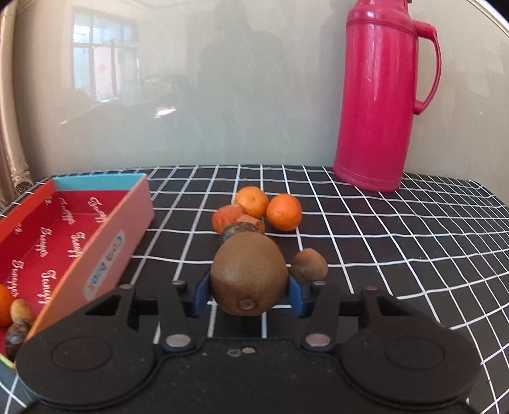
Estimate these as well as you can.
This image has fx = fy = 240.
(1) Which is further off, the kiwi at pixel column 248, row 270 or the orange fruit at pixel column 283, row 210?
Solution: The orange fruit
(2) Does a 3.5 inches opening suffice to grasp the orange fruit at pixel column 283, row 210 across its width? Answer yes or no.
Solution: Yes
(3) Report the point-to-point distance between the orange fruit at pixel column 283, row 210 and the kiwi at pixel column 248, row 270. Give it in inches. A rough figure will do. Don't use digits.
Solution: Five inches
